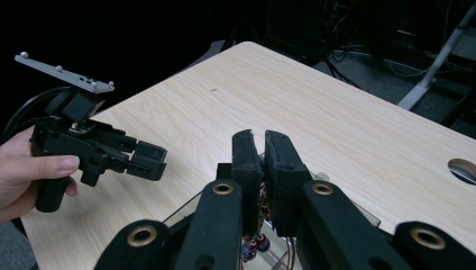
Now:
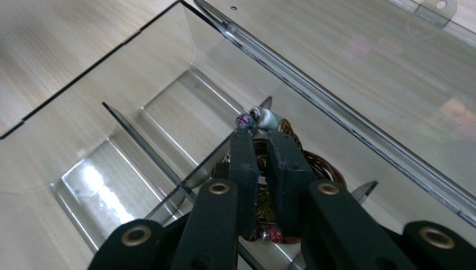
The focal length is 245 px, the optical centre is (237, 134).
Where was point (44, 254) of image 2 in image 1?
out of view
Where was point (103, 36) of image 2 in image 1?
[175, 181]
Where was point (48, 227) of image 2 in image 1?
out of view
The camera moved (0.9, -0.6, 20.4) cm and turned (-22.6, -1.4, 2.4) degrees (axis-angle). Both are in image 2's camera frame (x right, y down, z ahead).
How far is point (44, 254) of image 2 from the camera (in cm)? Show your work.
Match in image 1: out of view, so can't triangulate
Estimated depth ≈ 12.3 cm
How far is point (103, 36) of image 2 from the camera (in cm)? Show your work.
Match in image 1: (175, 181)
Lens distortion: small
Corrected for the turn = (175, 181) rotated by (22.6, 1.4, -2.4) degrees = (181, 86)
Shift in x = 181 - 103 = 78 px
Pixels from centre = 181 - 237 = -56 px
Depth = (focal length · move right - pixels from centre · move ahead) / shift = (245 · 0.9 - (-56) · 20.4) / 78 = (220.5 - (-1142.4)) / 78 = 1362.9 / 78 = 17.5 cm
